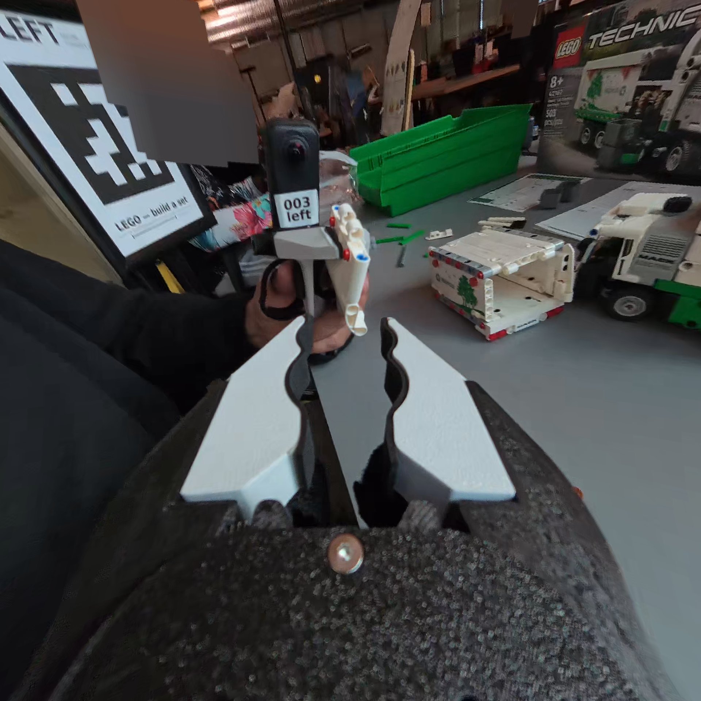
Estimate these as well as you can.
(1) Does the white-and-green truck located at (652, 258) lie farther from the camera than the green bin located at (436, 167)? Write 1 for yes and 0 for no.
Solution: 0
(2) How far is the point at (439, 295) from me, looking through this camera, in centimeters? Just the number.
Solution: 32.0
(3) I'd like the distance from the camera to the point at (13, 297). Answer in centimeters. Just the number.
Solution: 24.9
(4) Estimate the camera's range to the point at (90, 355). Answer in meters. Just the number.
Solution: 0.275
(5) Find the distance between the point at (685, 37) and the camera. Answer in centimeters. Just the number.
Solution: 32.6
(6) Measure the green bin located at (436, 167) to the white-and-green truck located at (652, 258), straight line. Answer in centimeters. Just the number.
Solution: 41.3
